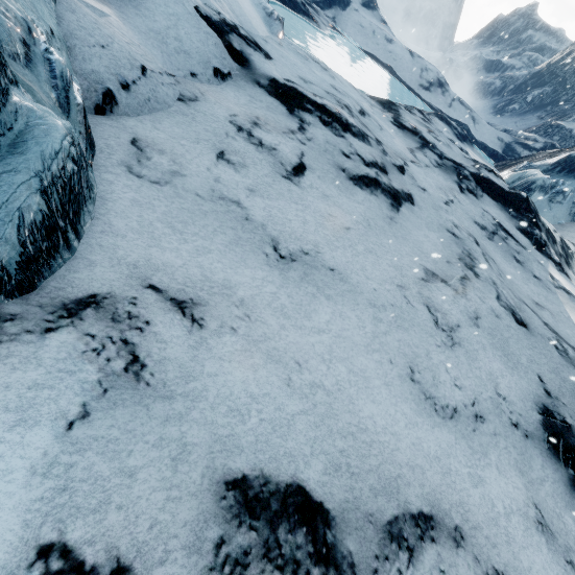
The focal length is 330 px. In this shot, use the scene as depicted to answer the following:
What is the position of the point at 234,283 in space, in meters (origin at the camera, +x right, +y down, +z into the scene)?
(-0.60, -0.05, 3.82)

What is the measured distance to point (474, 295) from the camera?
6914mm

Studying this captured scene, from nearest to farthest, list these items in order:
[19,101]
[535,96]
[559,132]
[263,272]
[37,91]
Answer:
[19,101] < [37,91] < [263,272] < [559,132] < [535,96]

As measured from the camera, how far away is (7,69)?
2.53m

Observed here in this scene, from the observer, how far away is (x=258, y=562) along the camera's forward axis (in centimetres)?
214

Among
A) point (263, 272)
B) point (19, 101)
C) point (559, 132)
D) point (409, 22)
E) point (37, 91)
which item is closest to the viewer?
point (19, 101)

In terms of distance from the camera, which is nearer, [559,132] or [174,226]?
[174,226]

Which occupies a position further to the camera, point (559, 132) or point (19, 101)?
point (559, 132)

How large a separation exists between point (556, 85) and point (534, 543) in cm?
7423

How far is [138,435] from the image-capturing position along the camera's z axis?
228 cm

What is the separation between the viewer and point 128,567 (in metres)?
1.83

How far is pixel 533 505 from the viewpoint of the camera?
4.15 meters

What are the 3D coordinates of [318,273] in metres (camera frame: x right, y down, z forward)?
(0.45, -0.20, 4.72)

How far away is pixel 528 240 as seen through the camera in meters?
12.7

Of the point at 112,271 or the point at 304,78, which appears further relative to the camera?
the point at 304,78

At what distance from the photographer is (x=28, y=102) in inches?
104

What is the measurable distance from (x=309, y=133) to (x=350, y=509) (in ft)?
23.2

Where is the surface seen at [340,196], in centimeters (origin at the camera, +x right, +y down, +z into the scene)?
(107, -182, 662)

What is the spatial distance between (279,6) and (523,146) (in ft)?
116

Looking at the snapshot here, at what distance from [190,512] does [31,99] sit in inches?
137

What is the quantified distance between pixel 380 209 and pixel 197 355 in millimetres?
5794

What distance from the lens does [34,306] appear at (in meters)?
2.47

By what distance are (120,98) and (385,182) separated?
603 centimetres
